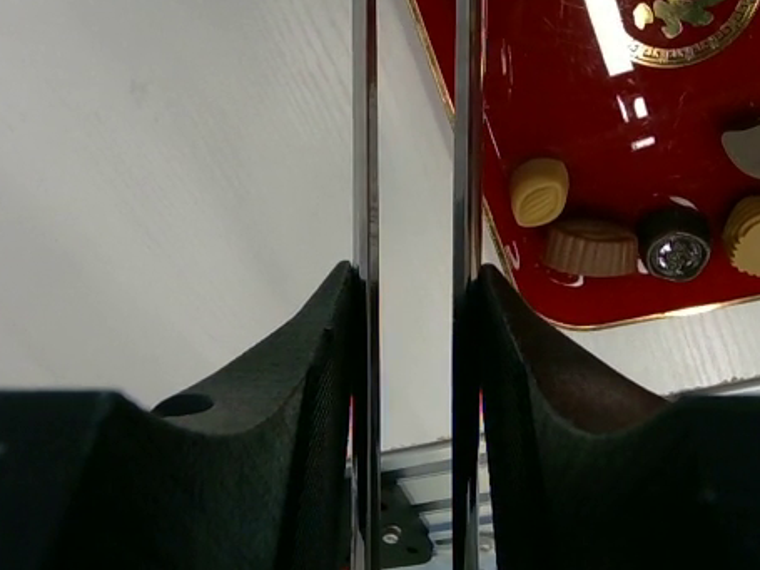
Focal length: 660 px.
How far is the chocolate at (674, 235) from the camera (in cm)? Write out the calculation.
Real span ≈ 2.7 cm
Opposite edges: (674, 208), (674, 279)
Span in pixels = 279 − 208 = 71 px
Distance = focal length × real span / span in pixels = 660 × 2.7 / 71 = 25.1 cm
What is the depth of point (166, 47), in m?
0.25
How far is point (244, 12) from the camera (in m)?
0.23
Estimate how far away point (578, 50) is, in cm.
22.6
